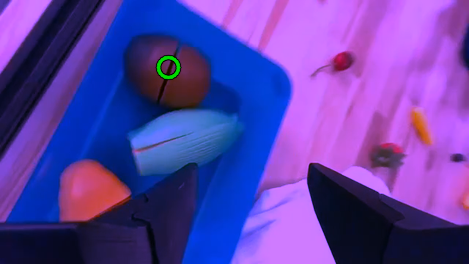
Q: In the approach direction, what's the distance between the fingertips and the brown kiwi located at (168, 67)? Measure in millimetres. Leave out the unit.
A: 72
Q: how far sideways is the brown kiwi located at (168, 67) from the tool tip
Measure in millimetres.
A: left by 57
